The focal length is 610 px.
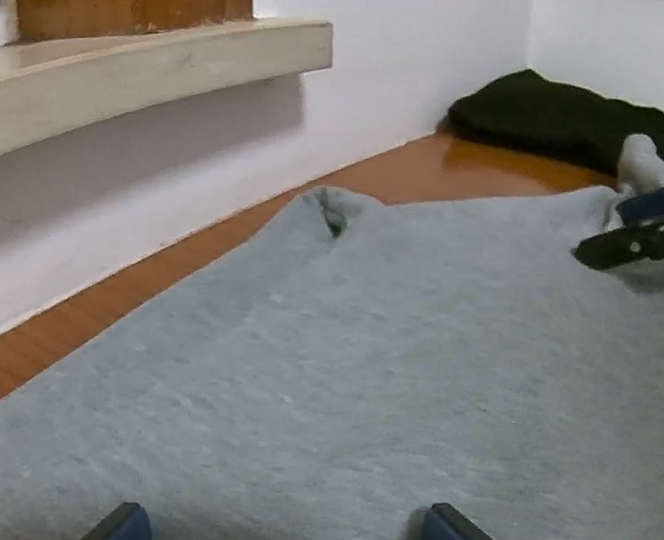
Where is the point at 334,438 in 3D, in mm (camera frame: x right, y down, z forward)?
(1, 47, 166)

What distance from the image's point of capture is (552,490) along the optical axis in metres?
0.155

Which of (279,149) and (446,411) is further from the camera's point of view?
(279,149)

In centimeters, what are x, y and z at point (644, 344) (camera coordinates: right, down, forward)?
(12.3, 2.5, 21.6)

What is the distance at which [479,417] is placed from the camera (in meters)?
0.177

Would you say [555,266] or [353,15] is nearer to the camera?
[555,266]

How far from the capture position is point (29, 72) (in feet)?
0.592

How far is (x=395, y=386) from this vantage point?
0.616 ft

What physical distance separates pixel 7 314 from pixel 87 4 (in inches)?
5.85

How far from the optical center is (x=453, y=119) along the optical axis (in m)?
0.539

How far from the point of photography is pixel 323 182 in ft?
1.326

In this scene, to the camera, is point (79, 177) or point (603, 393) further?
point (79, 177)

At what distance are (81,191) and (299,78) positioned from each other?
0.547 ft

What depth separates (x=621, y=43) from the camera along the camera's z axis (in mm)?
621

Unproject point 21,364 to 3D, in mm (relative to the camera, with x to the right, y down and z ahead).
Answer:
(-122, 34, 216)

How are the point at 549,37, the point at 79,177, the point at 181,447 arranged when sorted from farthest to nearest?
the point at 549,37
the point at 79,177
the point at 181,447

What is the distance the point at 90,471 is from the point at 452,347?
0.125m

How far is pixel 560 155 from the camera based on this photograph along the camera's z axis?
507 mm

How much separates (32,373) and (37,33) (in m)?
0.180

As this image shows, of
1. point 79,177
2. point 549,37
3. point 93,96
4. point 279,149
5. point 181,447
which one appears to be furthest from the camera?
point 549,37

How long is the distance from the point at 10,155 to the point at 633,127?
543 millimetres

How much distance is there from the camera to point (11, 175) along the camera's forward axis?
0.727 feet

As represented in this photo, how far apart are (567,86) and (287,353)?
0.551 metres
